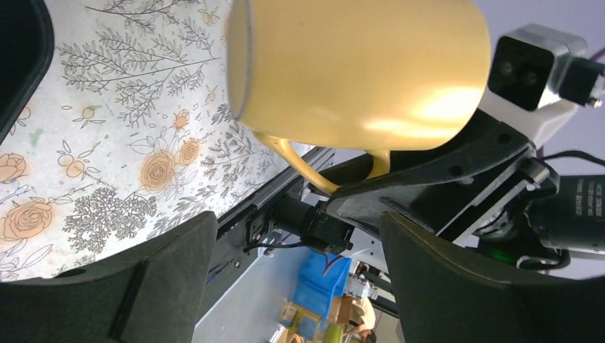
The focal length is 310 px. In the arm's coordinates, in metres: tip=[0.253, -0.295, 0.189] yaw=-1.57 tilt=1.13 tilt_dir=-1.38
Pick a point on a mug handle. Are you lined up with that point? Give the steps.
Mug handle: at (276, 143)
Spot straight below the gripper: (65, 128)
Gap right in the image ≈ 0.014 m
Gap up in the image ≈ 0.026 m (measured parallel to the ground, though from here the point appears below the landing spot)
Image right, in the arm's axes = (cos(yaw), sin(yaw)) = (cos(-1.57), sin(-1.57)) = (0.001, -1.000)
Image up, in the arm's axes = (-sin(yaw), cos(yaw)) = (1.000, 0.001)
Move = gap right × image right + gap up × image up = 0.014 × (0.001, -1.000) + 0.026 × (1.000, 0.001) = (0.026, -0.014) m
New position = tip + move = (0.253, -0.295) + (0.026, -0.014) = (0.279, -0.309) m
Length of the move = √(0.026² + (-0.014)²) = 0.030 m
Lined up (within 0.02 m)? 0.030 ≥ 0.02, so no
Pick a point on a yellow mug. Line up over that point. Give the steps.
Yellow mug: at (358, 74)
Spot straight below the gripper: (65, 128)
Gap right in the image ≈ 0.026 m
Gap up in the image ≈ 0.062 m
Image right, in the arm's axes = (cos(yaw), sin(yaw)) = (cos(-1.57), sin(-1.57)) = (0.001, -1.000)
Image up, in the arm's axes = (-sin(yaw), cos(yaw)) = (1.000, 0.001)
Move = gap right × image right + gap up × image up = 0.026 × (0.001, -1.000) + 0.062 × (1.000, 0.001) = (0.062, -0.026) m
New position = tip + move = (0.253, -0.295) + (0.062, -0.026) = (0.315, -0.321) m
Length of the move = √(0.062² + (-0.026)²) = 0.067 m
Lined up already (within 0.02 m)? 0.067 ≥ 0.02, so no
